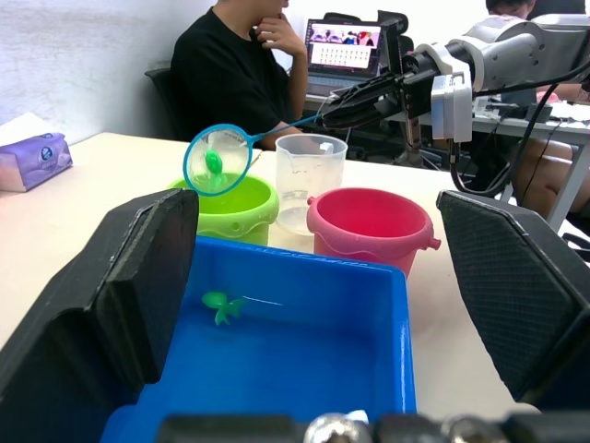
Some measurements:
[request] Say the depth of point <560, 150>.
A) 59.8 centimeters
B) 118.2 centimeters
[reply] B
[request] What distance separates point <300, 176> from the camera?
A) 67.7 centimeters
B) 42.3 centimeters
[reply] B
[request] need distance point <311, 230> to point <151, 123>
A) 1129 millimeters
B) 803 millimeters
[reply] B
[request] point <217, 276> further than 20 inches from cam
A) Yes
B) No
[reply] B
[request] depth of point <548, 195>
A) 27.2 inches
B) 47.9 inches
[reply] B
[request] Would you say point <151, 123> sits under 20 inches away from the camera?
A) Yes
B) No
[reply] B
